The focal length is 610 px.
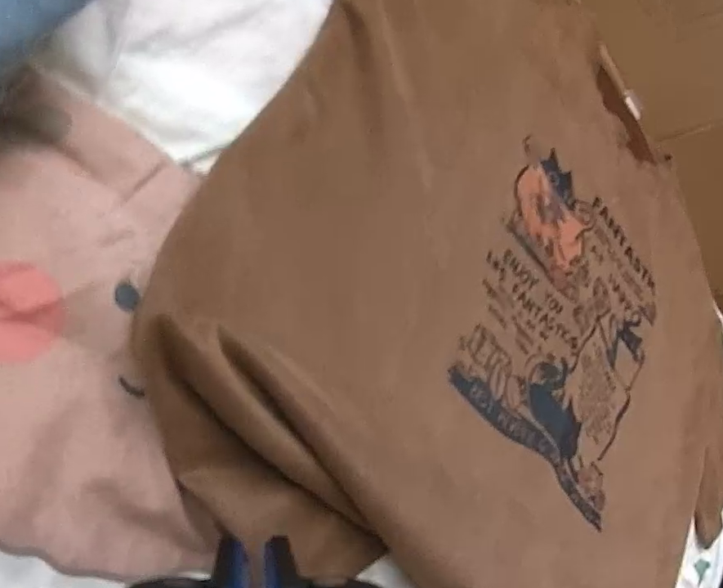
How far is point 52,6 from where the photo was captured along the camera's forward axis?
14.7 cm

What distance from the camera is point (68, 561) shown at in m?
0.177

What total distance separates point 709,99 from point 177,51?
0.647 m

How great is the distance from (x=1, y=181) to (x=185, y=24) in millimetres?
124

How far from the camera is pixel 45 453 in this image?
0.596ft

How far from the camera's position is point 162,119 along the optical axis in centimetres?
24.8

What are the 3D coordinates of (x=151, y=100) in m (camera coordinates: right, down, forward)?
(-0.088, -0.088, 0.247)

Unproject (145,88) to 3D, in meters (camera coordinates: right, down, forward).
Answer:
(-0.091, -0.094, 0.247)

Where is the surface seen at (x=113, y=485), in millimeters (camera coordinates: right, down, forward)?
(-87, 67, 194)

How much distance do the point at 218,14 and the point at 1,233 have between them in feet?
0.529

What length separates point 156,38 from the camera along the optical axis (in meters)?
0.254

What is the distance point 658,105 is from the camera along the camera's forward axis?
677mm

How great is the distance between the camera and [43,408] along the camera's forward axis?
7.31 inches

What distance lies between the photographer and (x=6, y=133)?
199 mm

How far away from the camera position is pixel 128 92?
0.789 feet
